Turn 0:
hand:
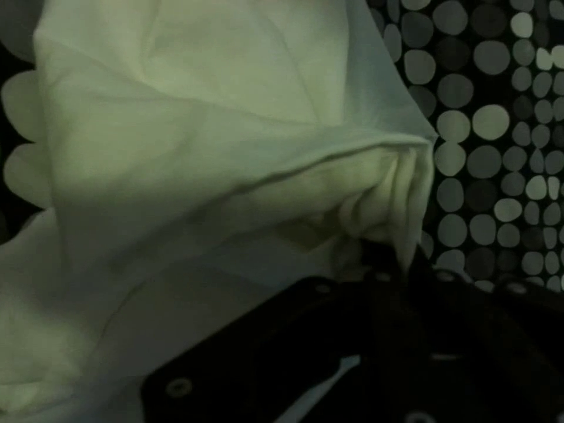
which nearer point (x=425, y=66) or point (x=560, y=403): point (x=560, y=403)
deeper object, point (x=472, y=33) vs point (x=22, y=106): point (x=472, y=33)
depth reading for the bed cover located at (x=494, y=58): 0.344 meters
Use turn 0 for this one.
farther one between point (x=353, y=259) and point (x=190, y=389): point (x=353, y=259)
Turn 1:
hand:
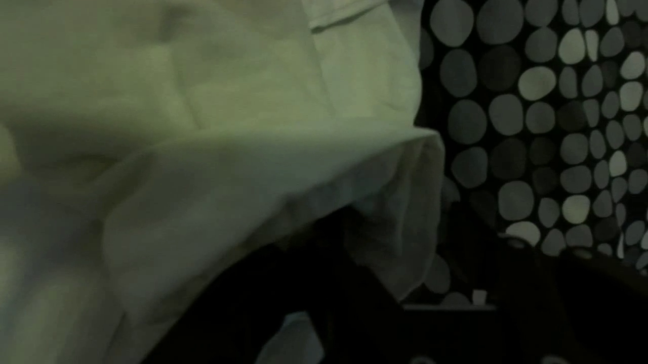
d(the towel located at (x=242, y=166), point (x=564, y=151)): 0.241 meters
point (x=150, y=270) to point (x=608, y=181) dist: 0.315 meters
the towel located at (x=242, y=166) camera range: 0.113 meters
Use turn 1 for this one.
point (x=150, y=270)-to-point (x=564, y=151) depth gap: 0.156 meters
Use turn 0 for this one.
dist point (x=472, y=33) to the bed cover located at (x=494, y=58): 0.027 meters
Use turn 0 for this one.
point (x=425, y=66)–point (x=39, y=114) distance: 0.276 meters
